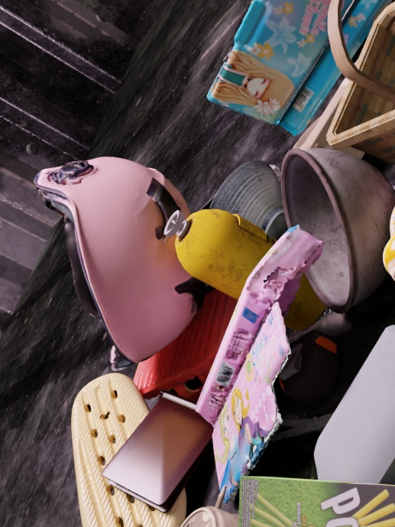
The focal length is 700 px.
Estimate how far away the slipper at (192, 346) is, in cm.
80.7
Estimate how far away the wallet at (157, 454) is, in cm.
72.6
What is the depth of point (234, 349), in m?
0.572
